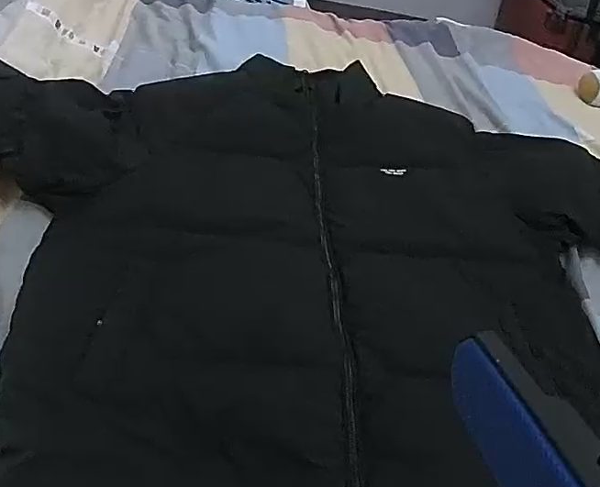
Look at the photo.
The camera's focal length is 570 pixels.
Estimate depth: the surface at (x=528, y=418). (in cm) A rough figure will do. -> 9cm
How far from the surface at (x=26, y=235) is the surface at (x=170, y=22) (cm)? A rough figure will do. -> 58cm
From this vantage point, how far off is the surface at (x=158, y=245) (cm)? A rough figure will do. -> 54cm
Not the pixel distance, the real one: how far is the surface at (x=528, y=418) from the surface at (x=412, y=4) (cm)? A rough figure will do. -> 267cm
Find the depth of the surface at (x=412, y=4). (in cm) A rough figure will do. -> 245cm
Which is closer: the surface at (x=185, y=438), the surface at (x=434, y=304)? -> The surface at (x=185, y=438)
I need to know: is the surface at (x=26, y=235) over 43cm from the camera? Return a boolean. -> True
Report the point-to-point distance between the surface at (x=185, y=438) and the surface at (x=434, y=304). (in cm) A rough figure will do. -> 28cm
